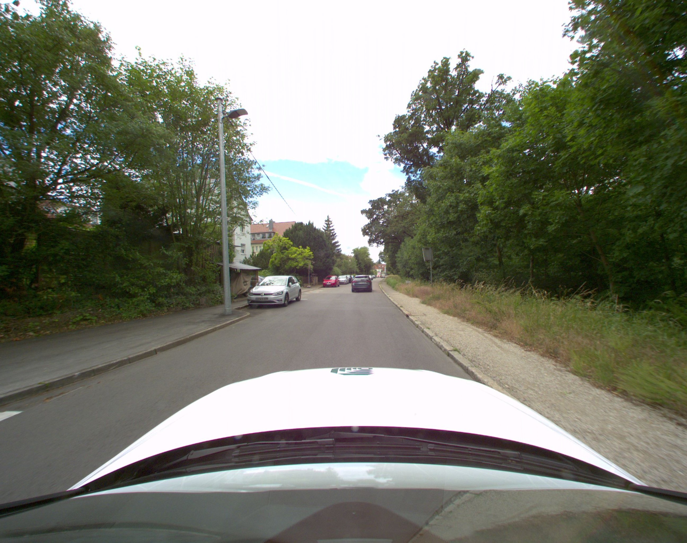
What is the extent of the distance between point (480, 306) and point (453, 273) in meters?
11.4

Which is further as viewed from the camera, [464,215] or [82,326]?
[464,215]

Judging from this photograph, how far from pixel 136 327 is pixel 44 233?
3485 millimetres

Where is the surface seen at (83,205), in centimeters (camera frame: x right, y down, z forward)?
(-782, -188, 760)

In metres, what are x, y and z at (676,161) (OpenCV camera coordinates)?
(4.89, -1.59, 3.82)

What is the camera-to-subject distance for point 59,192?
6122mm

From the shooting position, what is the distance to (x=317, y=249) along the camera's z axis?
3477cm

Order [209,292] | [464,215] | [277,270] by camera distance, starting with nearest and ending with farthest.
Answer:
[464,215] < [209,292] < [277,270]

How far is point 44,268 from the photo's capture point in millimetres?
7304

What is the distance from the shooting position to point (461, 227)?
1355 cm

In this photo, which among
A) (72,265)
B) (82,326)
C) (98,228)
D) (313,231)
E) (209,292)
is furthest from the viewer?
(313,231)

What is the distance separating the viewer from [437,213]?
12761mm

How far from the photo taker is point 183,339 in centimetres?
570

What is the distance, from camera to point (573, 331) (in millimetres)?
4249

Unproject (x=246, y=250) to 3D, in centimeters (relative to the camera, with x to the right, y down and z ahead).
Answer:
(-1429, -272, 3619)

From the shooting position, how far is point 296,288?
1391 cm

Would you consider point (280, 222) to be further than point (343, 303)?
Yes

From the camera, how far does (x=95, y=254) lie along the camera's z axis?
8.37 m

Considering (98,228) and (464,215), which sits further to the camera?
(464,215)

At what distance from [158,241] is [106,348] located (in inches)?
295

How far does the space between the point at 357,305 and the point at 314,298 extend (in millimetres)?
5174

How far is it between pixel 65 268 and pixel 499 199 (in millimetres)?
14119

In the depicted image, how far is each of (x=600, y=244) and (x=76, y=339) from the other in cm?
1431
